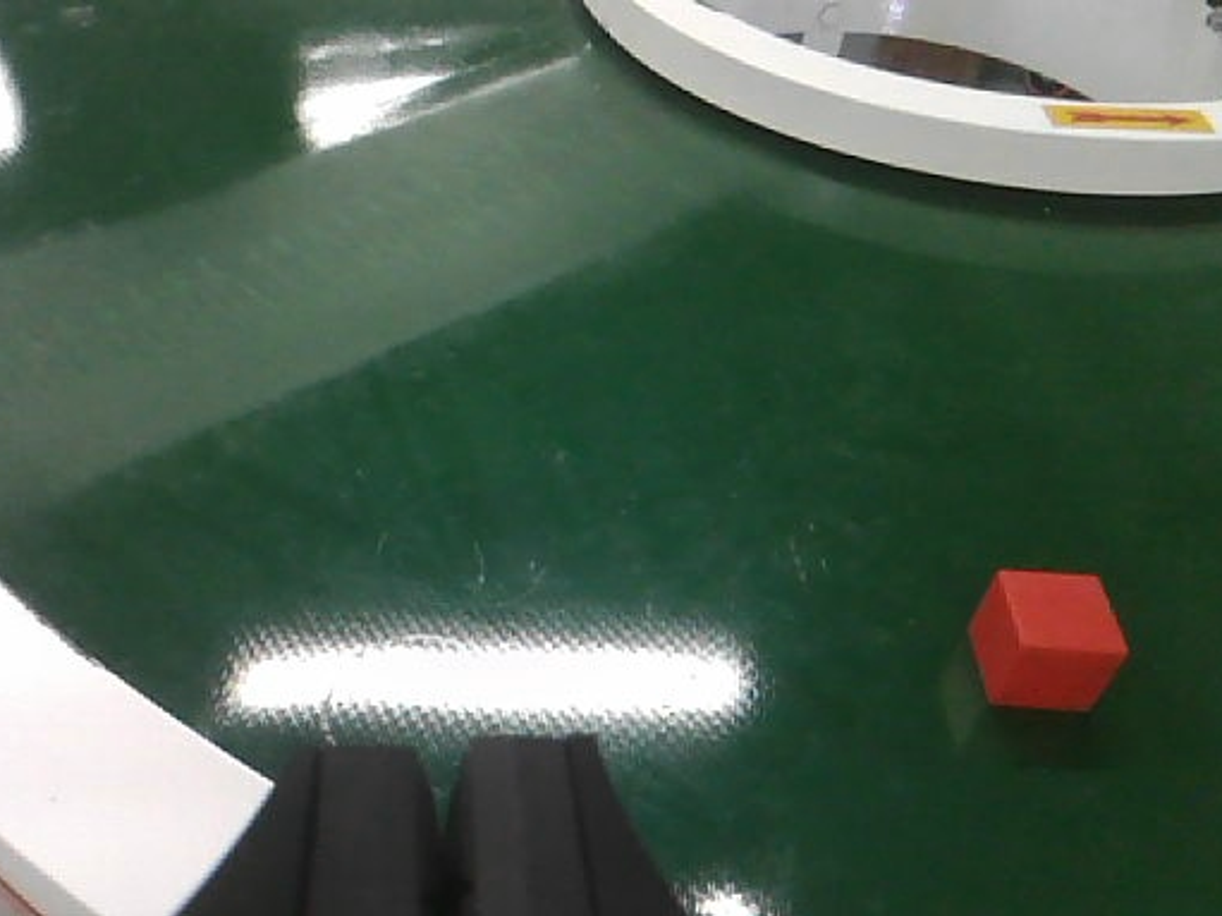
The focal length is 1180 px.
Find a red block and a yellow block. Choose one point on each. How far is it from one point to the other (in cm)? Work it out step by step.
Red block: pixel (1051, 646), depth ≈ 39.8 cm
Yellow block: pixel (1094, 118), depth ≈ 62.0 cm
Offset across the image ≈ 28.7 cm
Depth offset = 62.0 − 39.8 = 22.2 cm
Distance = √(offset across the image² + depth offset²) = √(28.7² + 22.2²) = 36.3 cm
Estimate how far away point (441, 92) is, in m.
0.730
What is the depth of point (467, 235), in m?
0.628
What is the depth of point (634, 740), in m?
0.415
